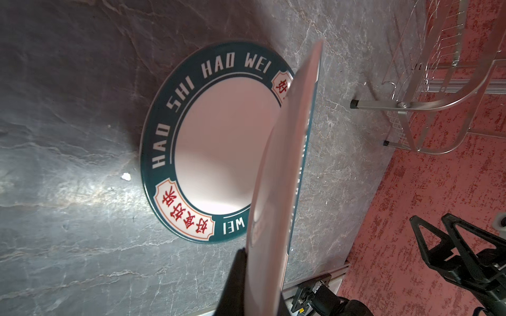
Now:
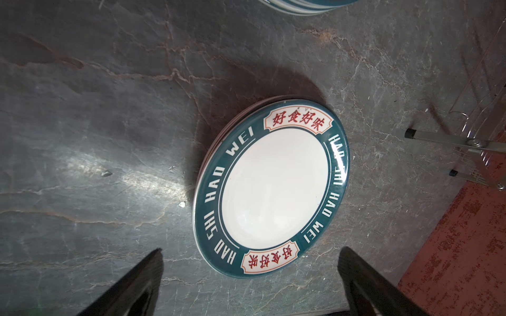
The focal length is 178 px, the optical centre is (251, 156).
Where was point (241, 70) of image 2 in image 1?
[187, 10]
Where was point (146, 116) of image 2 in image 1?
[59, 52]
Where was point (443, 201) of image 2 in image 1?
[380, 169]
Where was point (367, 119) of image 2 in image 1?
[319, 86]
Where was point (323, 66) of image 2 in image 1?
[276, 23]
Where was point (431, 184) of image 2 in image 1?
[371, 154]
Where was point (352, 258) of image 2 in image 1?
on the gripper
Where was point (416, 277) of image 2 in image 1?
[365, 237]
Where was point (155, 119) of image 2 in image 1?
[73, 58]
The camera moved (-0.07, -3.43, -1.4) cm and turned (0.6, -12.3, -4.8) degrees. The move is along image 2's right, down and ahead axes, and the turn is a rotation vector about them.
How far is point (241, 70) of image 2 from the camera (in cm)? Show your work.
In image 1: (187, 10)
Lens distortion: small, but non-square pixels can throw off triangulation
Depth by eye ~ 15.7 cm
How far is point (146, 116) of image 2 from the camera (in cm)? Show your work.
In image 1: (59, 52)
Lens distortion: small, but non-square pixels can throw off triangulation
Depth by eye ~ 13.7 cm
